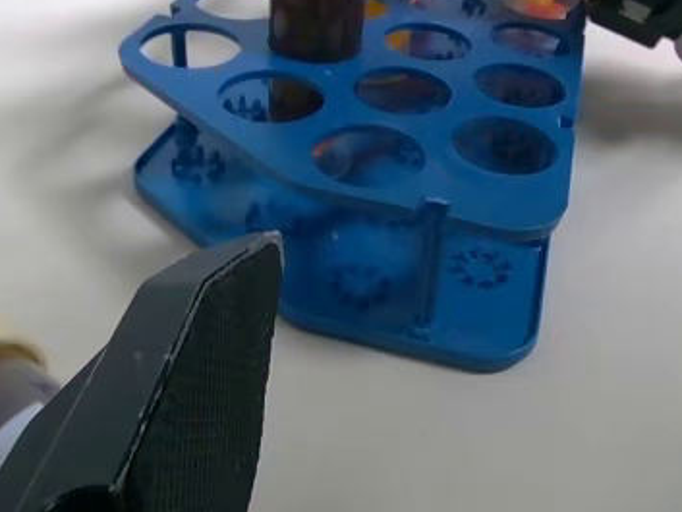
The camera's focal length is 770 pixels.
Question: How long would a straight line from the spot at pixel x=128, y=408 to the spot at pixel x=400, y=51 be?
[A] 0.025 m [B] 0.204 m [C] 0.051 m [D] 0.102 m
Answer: [B] 0.204 m

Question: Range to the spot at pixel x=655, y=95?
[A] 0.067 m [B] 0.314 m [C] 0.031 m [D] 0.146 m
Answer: [B] 0.314 m

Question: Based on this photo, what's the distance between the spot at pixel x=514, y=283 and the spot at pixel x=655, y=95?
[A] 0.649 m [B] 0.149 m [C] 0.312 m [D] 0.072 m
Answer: [B] 0.149 m

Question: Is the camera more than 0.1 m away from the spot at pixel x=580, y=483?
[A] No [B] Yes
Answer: [B] Yes

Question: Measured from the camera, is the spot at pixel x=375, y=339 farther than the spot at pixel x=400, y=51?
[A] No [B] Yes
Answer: [A] No

